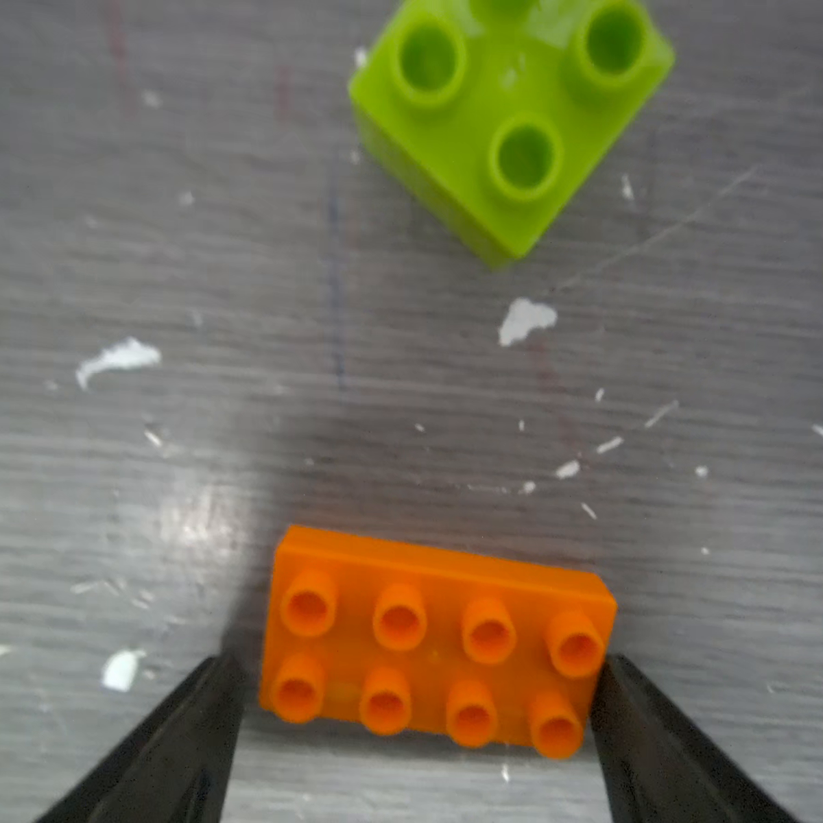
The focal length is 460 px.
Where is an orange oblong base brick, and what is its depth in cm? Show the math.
Position in the image: (459, 644)
Edges: (267, 619), (597, 672)
Apparent size = sqrt((597 - 267)^2 + (672 - 619)^2) = 334 px
True size: about 5.8 cm
Distance from the camera = focal length * true size / apparent size = 460 * 5.8 / 334 = 8.0 cm
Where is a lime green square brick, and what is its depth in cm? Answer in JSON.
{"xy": [496, 92], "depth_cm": 5.9}
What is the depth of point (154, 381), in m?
0.084
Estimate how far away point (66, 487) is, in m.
0.087
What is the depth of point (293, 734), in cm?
9.7
